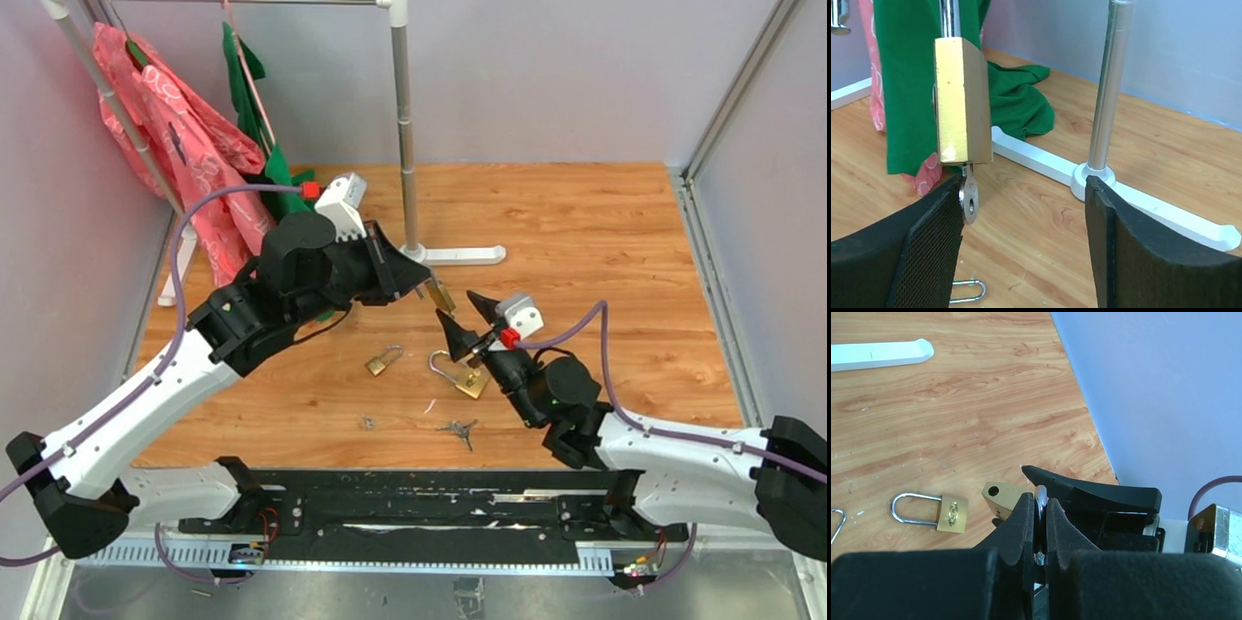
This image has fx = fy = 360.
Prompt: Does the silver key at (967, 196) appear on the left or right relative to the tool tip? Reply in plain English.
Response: left

